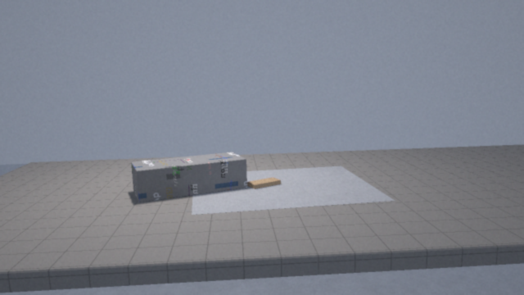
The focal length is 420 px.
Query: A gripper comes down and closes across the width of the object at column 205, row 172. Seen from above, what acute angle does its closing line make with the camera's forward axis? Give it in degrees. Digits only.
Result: 23
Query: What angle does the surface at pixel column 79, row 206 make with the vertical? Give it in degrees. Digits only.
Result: 90
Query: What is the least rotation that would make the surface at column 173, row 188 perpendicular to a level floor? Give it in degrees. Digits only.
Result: 0
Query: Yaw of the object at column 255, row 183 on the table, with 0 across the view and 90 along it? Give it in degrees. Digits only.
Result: 32
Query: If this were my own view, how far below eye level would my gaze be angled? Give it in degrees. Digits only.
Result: 10
